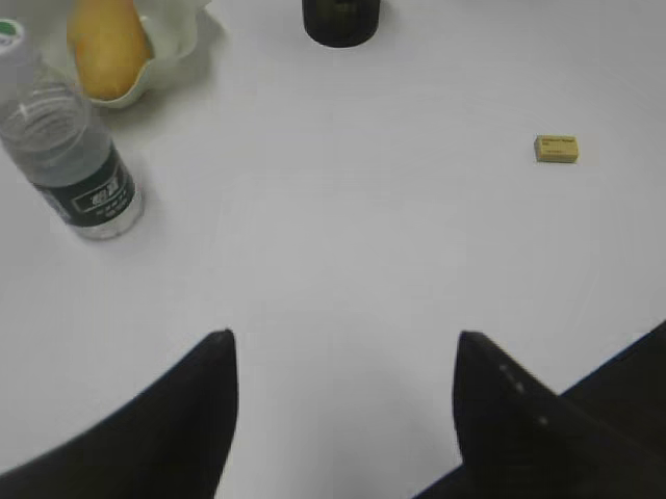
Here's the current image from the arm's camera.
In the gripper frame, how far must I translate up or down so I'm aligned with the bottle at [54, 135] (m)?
0.018 meters up
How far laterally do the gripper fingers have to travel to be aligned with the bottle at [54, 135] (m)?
0.173 meters left
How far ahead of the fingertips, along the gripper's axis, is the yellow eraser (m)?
0.333 meters
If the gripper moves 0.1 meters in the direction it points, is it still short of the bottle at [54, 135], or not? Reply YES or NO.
YES
